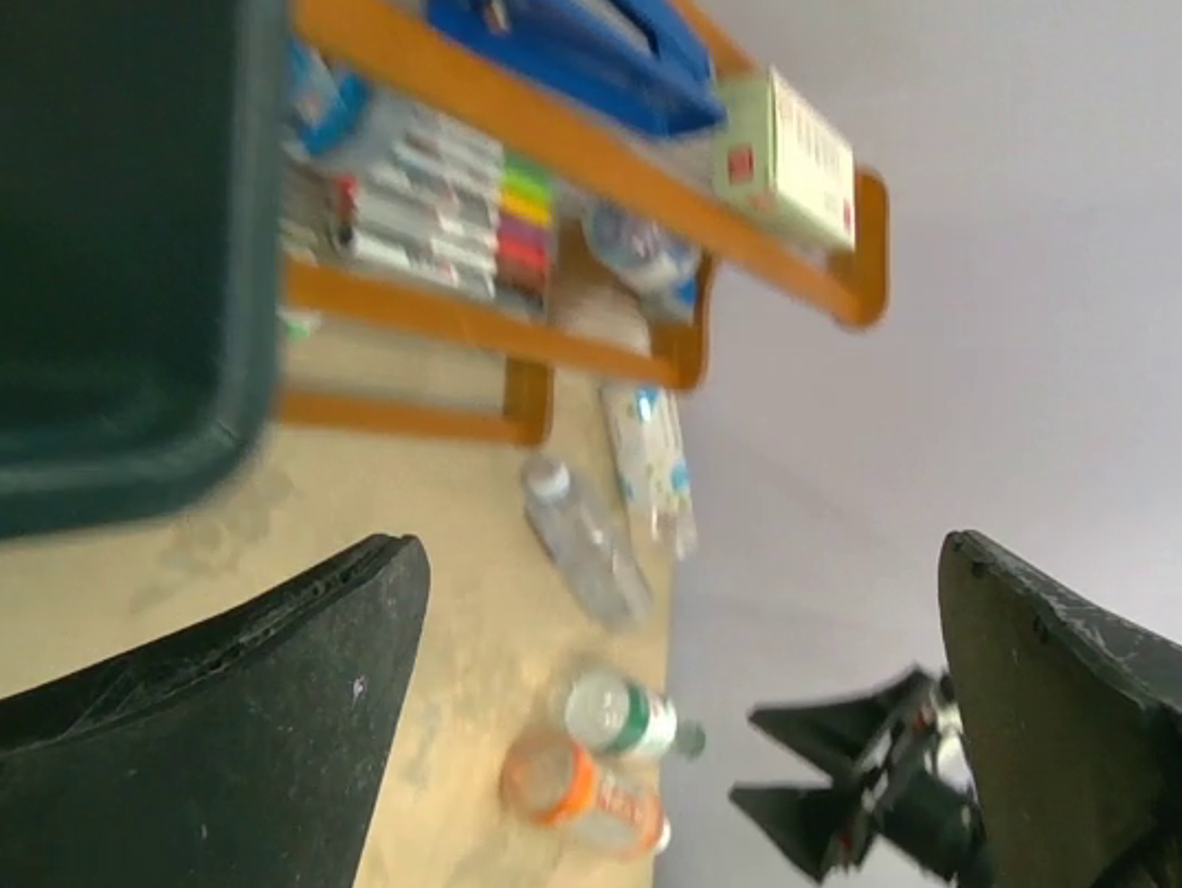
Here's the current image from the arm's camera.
gripper opening for the bottle at (587, 541) (centimetres): 7
the white cap at (548, 480) observed depth (centimetres): 75
